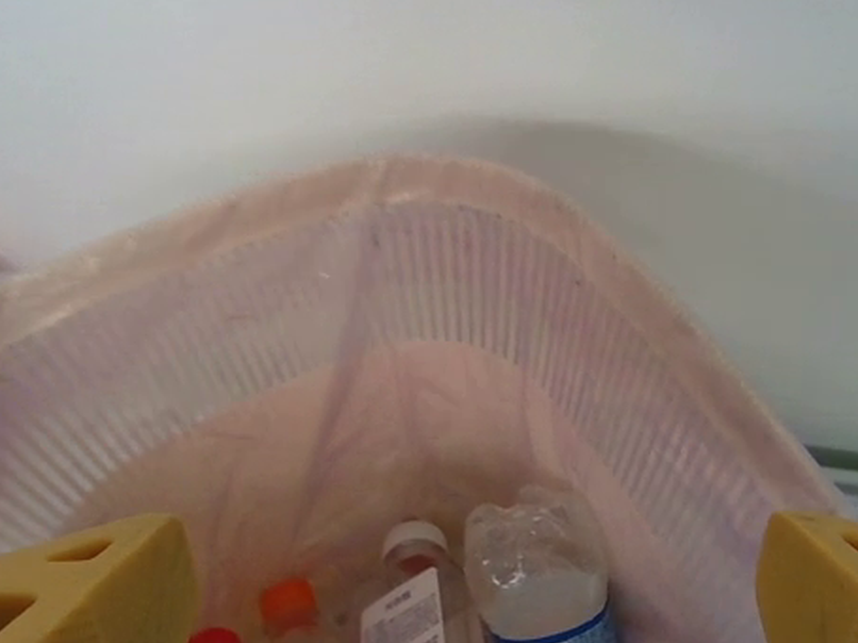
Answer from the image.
**Report fingertip-to-blue-labelled bottle near (545,621) range. A rough figure will do.**
around 232 millimeters

